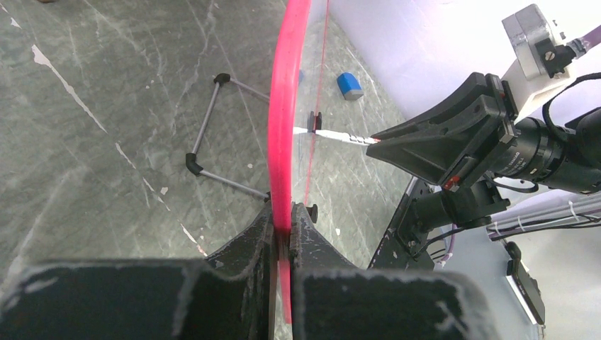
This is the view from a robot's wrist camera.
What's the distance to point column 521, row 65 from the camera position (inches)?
9.1 inches.

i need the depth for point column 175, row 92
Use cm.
35.5 centimeters.

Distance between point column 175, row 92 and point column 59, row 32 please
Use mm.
117 millimeters.

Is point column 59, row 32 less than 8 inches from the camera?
No.

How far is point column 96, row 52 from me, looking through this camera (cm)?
31.3 centimeters.

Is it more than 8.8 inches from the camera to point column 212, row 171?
Yes.

